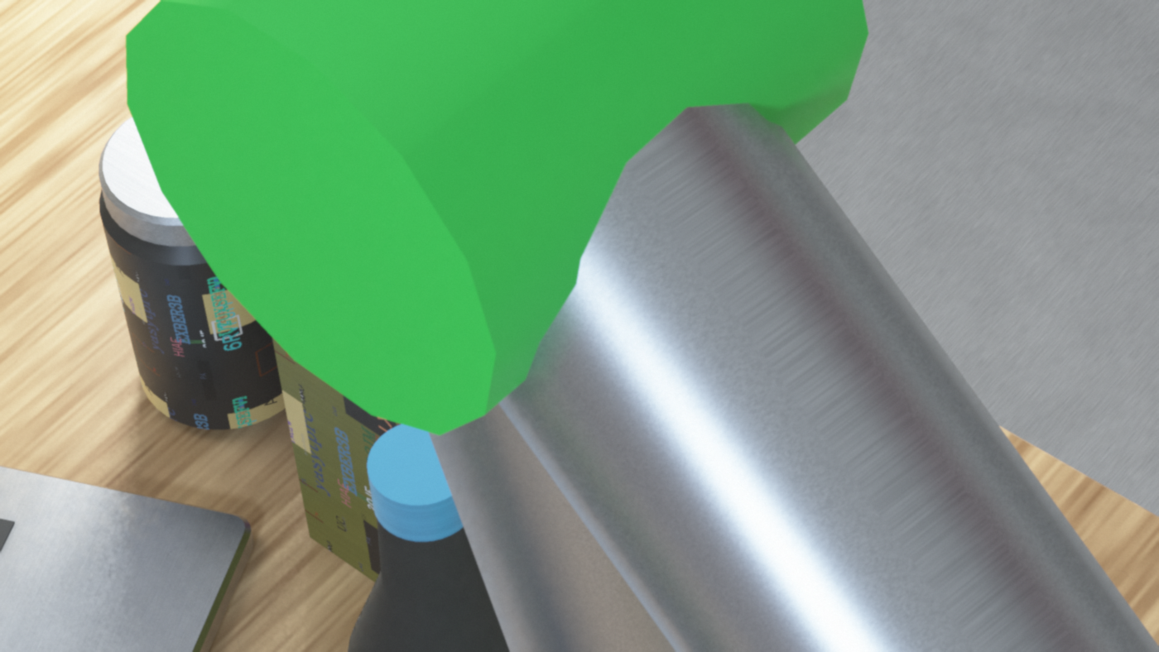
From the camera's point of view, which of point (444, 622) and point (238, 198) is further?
point (444, 622)

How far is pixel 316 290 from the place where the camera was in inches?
22.35

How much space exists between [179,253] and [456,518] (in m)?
0.263

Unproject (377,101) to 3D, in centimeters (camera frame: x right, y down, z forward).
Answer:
(-3.5, -3.9, 51.3)

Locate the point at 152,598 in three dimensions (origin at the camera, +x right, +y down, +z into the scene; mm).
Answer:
(-154, 98, 1073)

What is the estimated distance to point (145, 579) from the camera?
1.078 metres

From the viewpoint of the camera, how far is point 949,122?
2.303 metres

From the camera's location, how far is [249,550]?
1094 mm

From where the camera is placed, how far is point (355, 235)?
54.2 centimetres

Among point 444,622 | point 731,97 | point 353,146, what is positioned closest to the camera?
point 353,146

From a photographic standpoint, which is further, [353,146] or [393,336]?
[393,336]

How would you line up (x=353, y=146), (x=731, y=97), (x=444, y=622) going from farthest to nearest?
(x=444, y=622)
(x=731, y=97)
(x=353, y=146)

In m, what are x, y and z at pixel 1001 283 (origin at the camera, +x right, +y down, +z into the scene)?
(0.311, -0.031, 2.194)

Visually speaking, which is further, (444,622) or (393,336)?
(444,622)

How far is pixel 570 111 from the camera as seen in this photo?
53.0cm

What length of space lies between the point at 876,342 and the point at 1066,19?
1870 millimetres

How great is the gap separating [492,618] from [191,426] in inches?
11.47

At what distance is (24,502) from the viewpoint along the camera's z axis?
1.103 metres

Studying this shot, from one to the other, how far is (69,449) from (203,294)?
105 mm

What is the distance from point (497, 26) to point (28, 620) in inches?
23.43

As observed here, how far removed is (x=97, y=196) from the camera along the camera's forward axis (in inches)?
48.01

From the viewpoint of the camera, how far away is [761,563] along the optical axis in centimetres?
53.9

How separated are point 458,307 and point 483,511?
95mm
